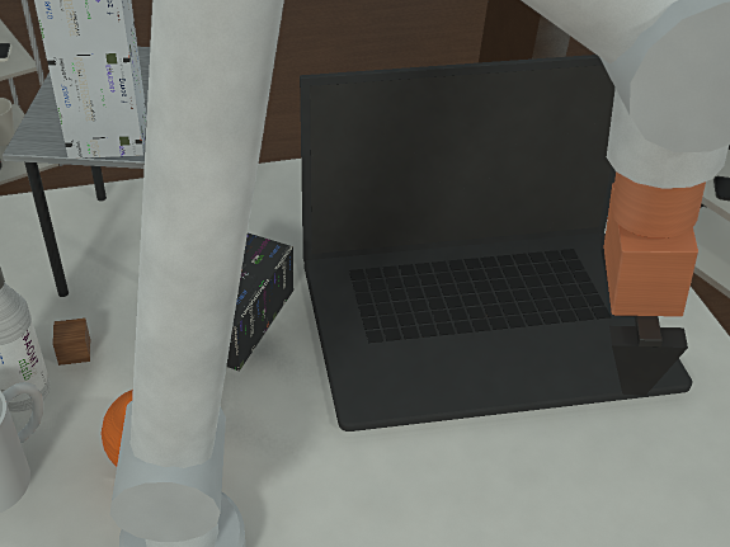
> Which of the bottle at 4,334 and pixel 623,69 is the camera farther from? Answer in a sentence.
Of the bottle at 4,334 and pixel 623,69, the one with the larger depth is the bottle at 4,334.
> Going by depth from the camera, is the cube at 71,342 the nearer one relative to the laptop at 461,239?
Yes
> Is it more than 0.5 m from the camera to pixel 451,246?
Yes
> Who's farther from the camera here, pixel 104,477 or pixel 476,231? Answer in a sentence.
Between pixel 104,477 and pixel 476,231, the object deeper in the scene is pixel 476,231.
